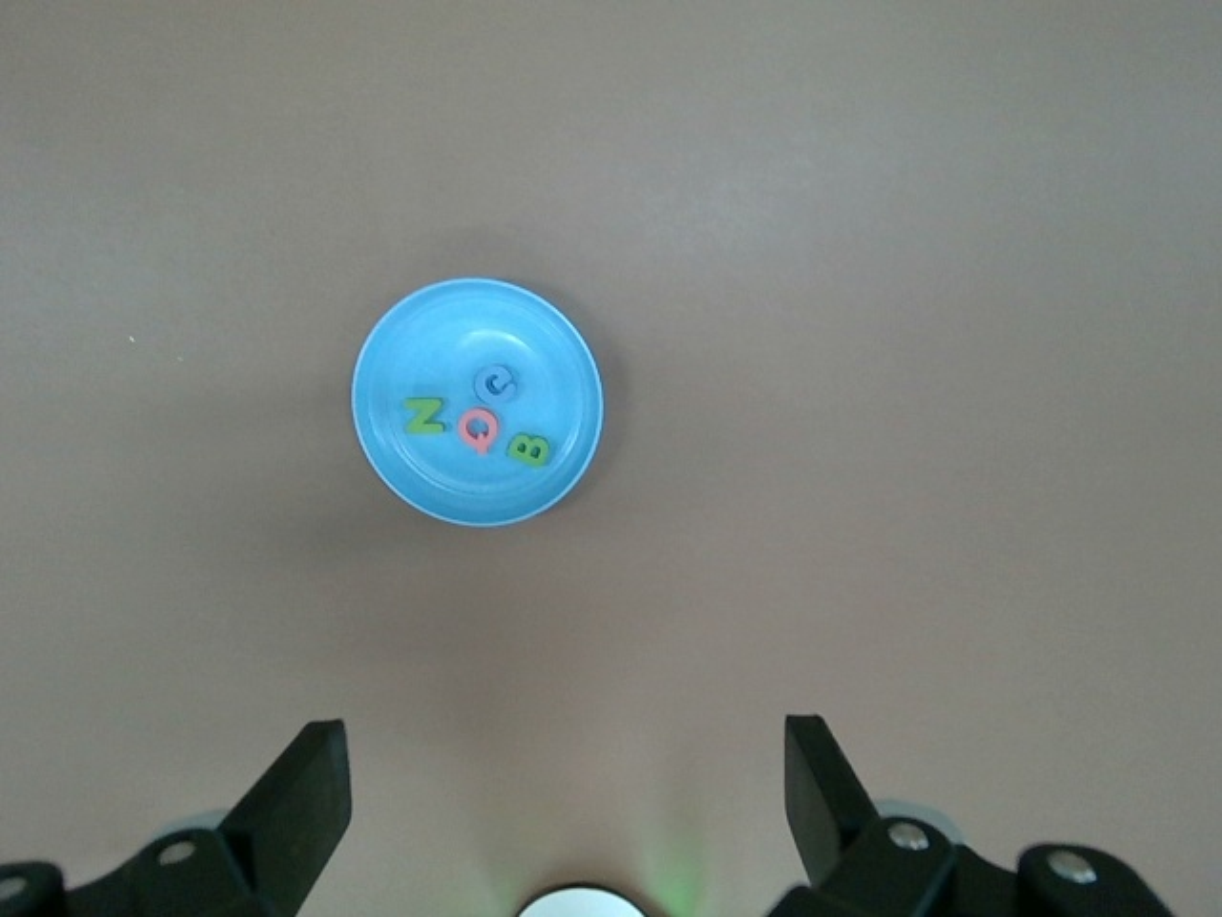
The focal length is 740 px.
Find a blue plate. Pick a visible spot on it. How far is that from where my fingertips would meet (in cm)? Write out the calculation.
Where the fingertips would meet: pixel (566, 730), depth: about 16.4 cm
Blue plate: pixel (478, 386), depth: about 59.9 cm
Forward = object depth - fingertip depth = 59.9 - 16.4 = 43.5 cm
Right of the fingertips: about -10.0 cm
Down from the fingertips: about -12.0 cm
Distance = sqrt(forward^2 + right^2 + down^2) = sqrt(43.5^2 + (-10.0)^2 + (-12.0)^2) = 46.2 cm
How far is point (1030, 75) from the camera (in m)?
0.547
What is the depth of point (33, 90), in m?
0.550
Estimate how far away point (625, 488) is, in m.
0.627
